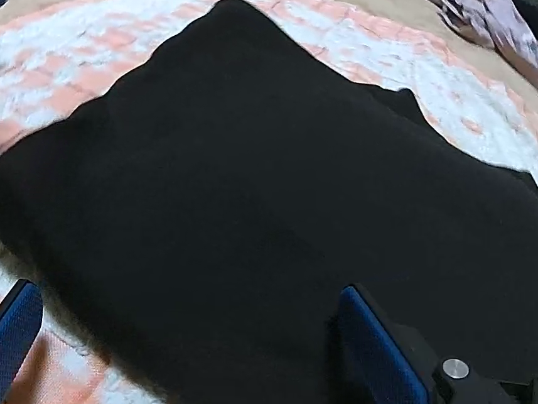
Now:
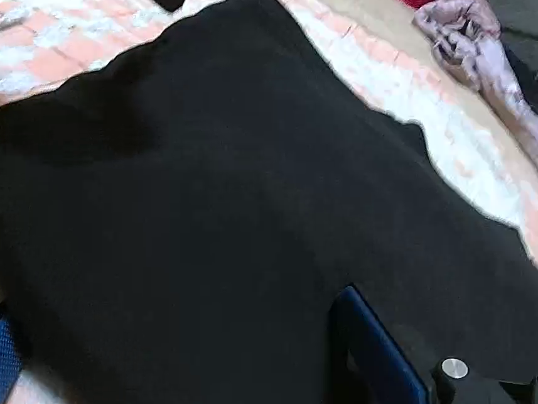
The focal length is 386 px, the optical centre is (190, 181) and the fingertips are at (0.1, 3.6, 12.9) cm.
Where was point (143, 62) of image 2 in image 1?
[136, 85]
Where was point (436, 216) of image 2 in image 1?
[437, 181]
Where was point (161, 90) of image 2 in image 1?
[155, 107]
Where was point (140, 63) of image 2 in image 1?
[134, 86]
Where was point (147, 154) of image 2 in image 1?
[147, 173]
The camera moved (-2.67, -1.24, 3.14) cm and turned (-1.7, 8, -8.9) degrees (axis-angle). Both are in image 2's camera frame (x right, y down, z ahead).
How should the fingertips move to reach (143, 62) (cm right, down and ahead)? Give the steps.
Match in image 1: (136, 85)
Lens distortion: small
Without the rotation = (136, 85) rotated by (1.7, -8, 8.9) degrees = (96, 58)
Disparity in x = 96 - 143 = -47 px
Pixels from centre = 96 - 190 = -94 px
Depth = (focal length * move right - pixels from centre * move ahead) / disparity = (386 * (-2.67) - (-94) * 3.14) / (-47) = (-1030.62 - (-295.16)) / (-47) = -735.46 / (-47) = 15.6 cm
Right of the camera: about -2.0 cm
Down from the camera: about -5.0 cm
Offset = (right, down, depth) - fingertips = (-2.0, -5.0, 15.6) - (0.1, 3.6, 12.9) = (-2.1, -8.6, 2.7) cm
Between the fingers? no
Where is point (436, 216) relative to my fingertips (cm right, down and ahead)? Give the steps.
Match in image 1: (437, 181)
Lens distortion: too large to triangulate
Depth by eye: about 16.2 cm
Right of the camera: about 12.2 cm
Down from the camera: about 1.7 cm
Offset = (right, down, depth) - fingertips = (12.2, 1.7, 16.2) - (0.1, 3.6, 12.9) = (12.1, -1.9, 3.3) cm
Between the fingers? no
